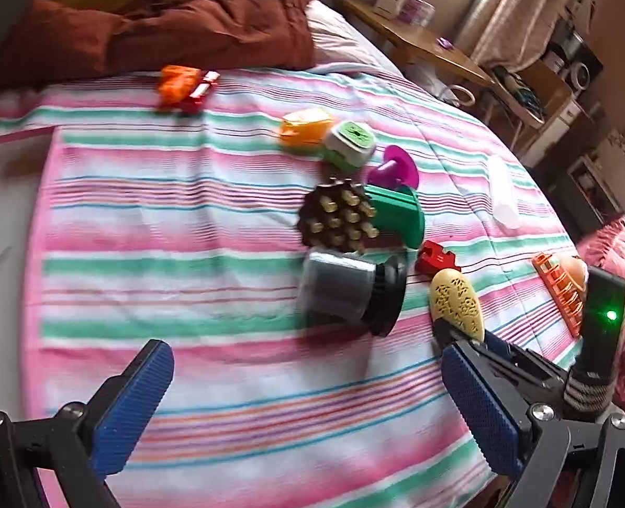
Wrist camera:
**how much deeper in the frame is the spot at x=189, y=214 than the spot at x=217, y=345
Answer in centimetres.**
4.8 cm.

**Along the viewing direction, how far away is the spot at x=397, y=476? Answer in centimetres.**
About 17.3 cm.

**Need depth of the spot at x=262, y=482 from the camera. Answer in centimetres.**
Approximately 14.8 cm.

**Distance of the spot at x=534, y=46 from the lens? Answer in centimetres.**
Roughly 114.2 cm from the viewpoint.

**Distance of the spot at x=450, y=439 from camera < 40 cm? (Y/N)**
Y.

